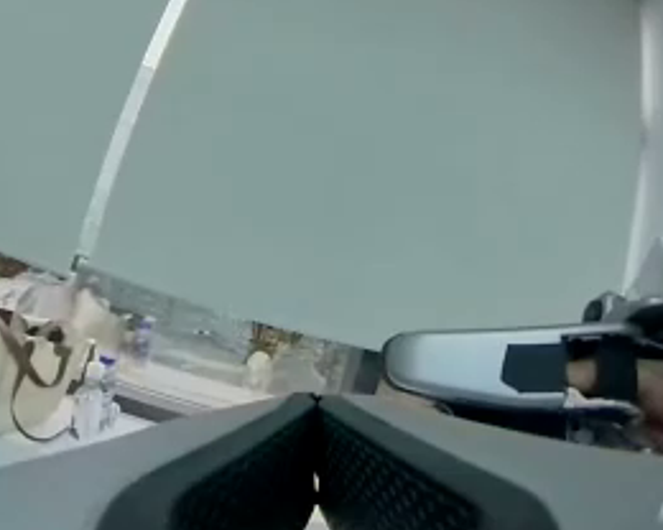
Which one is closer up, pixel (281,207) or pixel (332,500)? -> pixel (332,500)
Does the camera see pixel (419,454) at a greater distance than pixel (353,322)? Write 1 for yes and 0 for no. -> 0
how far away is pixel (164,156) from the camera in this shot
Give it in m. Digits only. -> 0.918
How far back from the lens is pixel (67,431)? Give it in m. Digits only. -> 0.815
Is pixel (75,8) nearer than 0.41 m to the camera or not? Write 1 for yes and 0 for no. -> 0
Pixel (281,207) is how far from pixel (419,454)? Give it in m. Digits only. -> 0.943
